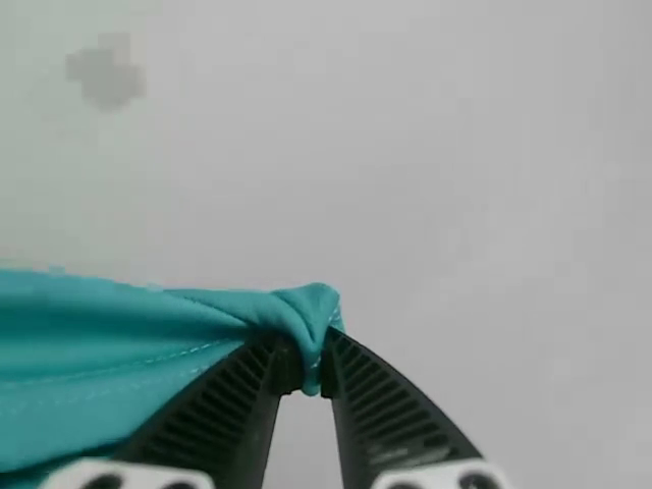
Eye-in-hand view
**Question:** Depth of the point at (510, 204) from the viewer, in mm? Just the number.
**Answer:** 305

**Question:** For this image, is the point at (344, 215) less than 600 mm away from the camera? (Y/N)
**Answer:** Y.

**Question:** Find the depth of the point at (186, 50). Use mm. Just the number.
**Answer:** 262

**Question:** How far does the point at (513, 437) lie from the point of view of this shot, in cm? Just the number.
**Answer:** 30.3

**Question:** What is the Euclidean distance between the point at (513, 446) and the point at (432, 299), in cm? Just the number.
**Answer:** 11.3

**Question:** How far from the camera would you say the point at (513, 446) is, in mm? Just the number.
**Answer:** 303

